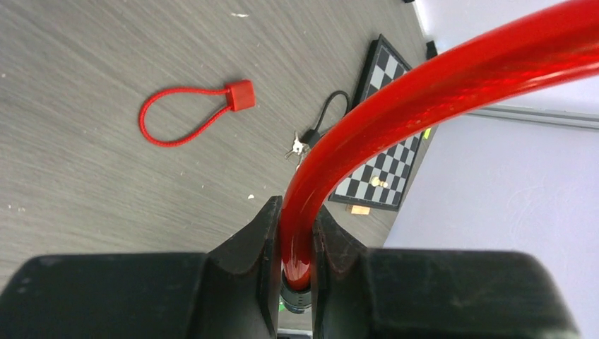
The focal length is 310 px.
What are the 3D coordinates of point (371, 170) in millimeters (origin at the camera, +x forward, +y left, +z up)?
(640, -150, -1)

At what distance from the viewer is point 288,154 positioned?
48.2 centimetres

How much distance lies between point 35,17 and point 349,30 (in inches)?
16.36

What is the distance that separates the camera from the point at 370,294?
34 millimetres

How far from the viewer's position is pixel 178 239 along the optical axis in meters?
0.383

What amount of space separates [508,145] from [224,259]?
0.935 metres

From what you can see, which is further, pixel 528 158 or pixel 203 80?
pixel 528 158

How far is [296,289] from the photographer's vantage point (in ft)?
0.399

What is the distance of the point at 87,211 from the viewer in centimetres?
30.3

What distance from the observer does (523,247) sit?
69.5 centimetres

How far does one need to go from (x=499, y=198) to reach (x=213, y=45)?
2.506 ft

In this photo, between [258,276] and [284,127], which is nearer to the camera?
[258,276]

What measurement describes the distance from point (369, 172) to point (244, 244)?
569 mm

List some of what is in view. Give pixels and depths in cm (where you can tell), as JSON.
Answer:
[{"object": "red tag", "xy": [187, 116], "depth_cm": 35.1}, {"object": "cable", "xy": [304, 212]}]

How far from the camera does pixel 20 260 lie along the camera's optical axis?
0.900ft

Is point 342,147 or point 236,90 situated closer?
point 342,147

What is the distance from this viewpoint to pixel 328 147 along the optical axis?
79 millimetres

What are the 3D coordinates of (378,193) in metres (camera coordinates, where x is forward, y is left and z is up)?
(0.692, -0.180, -0.053)
